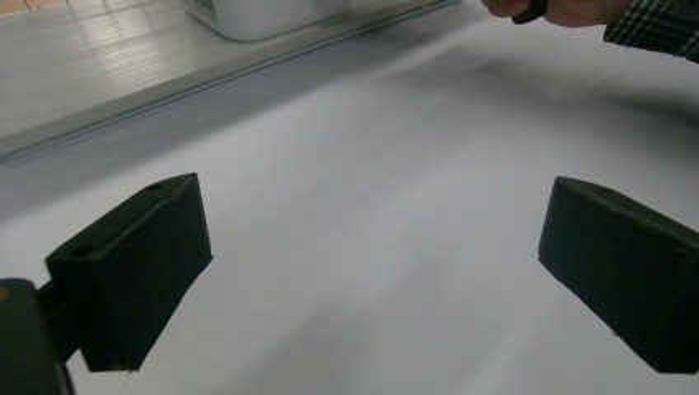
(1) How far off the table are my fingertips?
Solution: About 5.5 centimetres.
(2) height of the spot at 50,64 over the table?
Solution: About 1.5 centimetres.
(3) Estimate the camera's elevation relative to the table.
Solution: About 14.1 centimetres.
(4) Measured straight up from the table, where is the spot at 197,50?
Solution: About 1.6 centimetres.
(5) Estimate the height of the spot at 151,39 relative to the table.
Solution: About 1.6 centimetres.
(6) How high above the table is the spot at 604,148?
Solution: About 0.0 centimetres.
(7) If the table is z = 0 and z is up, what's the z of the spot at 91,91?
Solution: About 1.6 centimetres.
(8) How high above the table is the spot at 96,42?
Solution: About 1.5 centimetres.
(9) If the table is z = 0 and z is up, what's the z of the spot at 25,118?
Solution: About 1.5 centimetres.
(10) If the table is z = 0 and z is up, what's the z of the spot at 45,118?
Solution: About 1.5 centimetres.
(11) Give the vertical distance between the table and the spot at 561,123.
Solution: About 0.0 centimetres.
